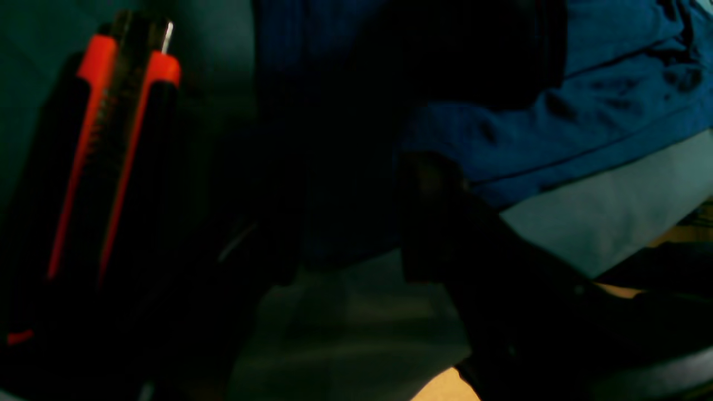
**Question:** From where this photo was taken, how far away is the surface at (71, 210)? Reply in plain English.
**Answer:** The depth is 4.3 in.

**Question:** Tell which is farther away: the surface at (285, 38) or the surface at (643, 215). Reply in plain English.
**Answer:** My answer is the surface at (643, 215).

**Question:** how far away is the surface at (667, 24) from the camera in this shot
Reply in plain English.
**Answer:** Depth: 11.1 in.

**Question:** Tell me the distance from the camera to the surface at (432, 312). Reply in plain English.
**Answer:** Approximately 7.3 in.

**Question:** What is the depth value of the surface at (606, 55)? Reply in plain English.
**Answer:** Depth: 9.7 in.

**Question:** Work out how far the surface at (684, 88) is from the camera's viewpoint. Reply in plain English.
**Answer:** 11.4 in or so.

